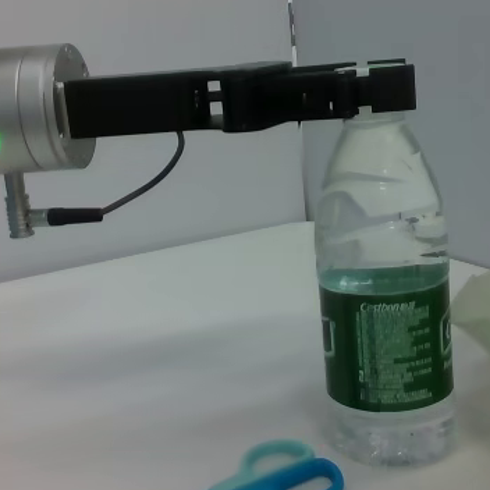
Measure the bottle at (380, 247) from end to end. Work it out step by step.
Physical size ≈ 15.4 cm
Endpoints: (373, 114), (394, 464)
Size in the image = √((394 − 373)² + (464 − 114)²) = 351 px
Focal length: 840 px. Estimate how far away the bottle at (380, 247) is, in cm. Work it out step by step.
Depth = focal length × physical size ÷ size in the image = 840 × 15.4 ÷ 351 = 36.9 cm
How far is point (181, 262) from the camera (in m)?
0.77
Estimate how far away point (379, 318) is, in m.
0.36
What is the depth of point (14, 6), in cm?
73.0
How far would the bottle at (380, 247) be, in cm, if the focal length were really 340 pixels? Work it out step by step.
Depth = focal length × physical size ÷ size in the image = 340 × 15.4 ÷ 351 = 14.9 cm
